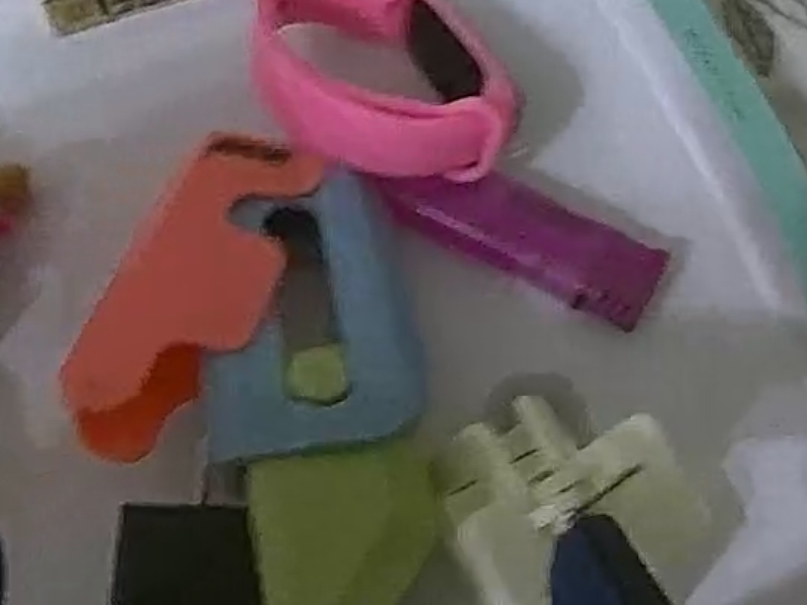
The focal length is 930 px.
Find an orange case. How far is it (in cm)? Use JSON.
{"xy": [196, 279], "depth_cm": 16.5}
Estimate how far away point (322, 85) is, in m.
0.175
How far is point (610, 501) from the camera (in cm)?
13.0
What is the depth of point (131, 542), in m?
0.151
